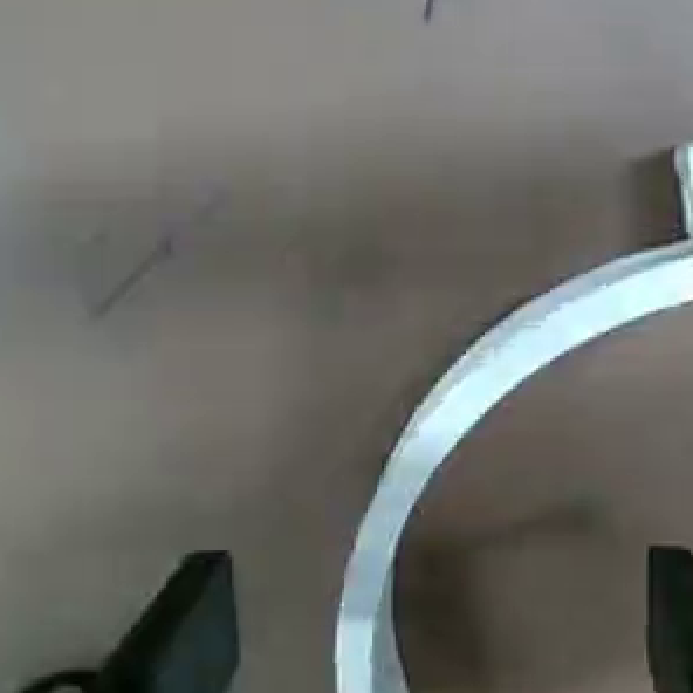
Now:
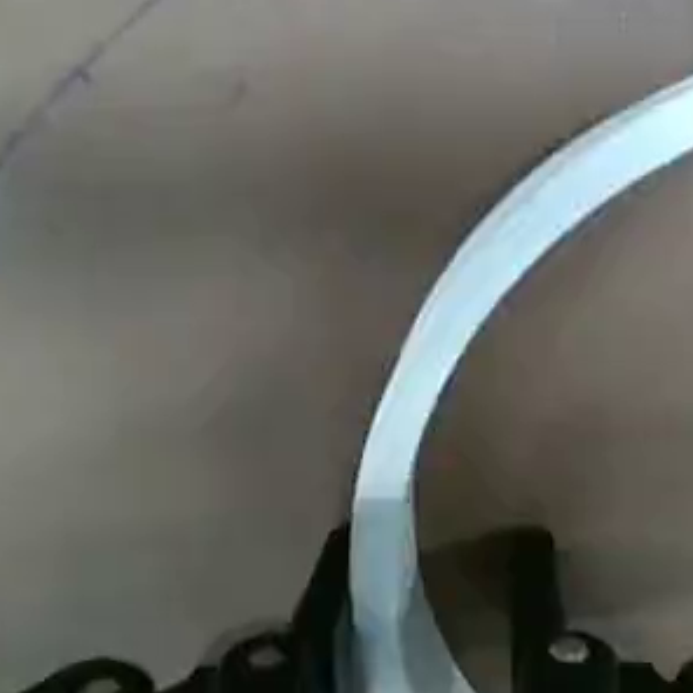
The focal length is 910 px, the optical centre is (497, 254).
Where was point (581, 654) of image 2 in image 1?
on the gripper
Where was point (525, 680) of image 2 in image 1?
on the gripper
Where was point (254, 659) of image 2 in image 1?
on the gripper
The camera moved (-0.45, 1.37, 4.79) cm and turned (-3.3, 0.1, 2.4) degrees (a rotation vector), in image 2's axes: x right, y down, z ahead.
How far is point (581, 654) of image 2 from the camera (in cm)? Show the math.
In image 1: it moves with the camera, so can't triangulate
Estimated depth ≈ 10.6 cm
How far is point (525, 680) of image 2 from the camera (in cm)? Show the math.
In image 1: it moves with the camera, so can't triangulate
Estimated depth ≈ 10.4 cm
